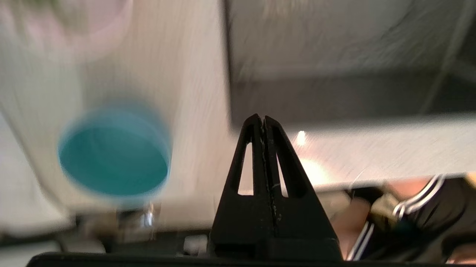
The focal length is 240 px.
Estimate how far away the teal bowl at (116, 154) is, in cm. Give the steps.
True size ≈ 11.6 cm
Endpoints: (95, 193), (143, 106)
Size in the image = √((143 - 95)² + (193 - 106)²) = 99 px
Distance = focal length · true size / size in the image = 240 · 11.6 / 99 = 28.1 cm
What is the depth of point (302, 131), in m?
0.32
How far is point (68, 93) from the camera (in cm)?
26.9
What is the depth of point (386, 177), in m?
0.37
